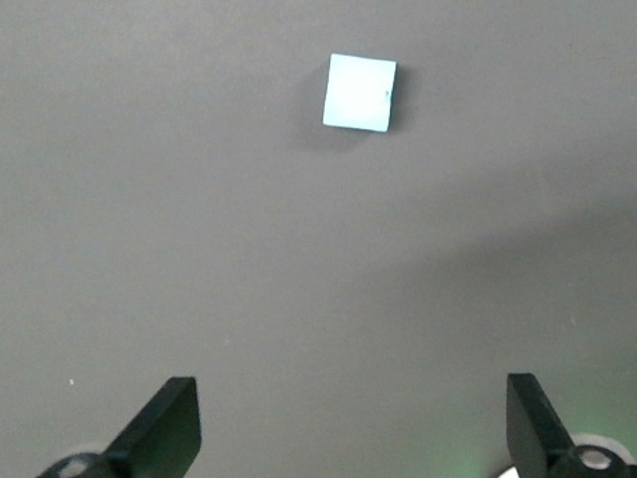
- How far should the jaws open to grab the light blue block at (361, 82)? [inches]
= 2.2
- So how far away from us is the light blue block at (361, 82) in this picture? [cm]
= 47.9
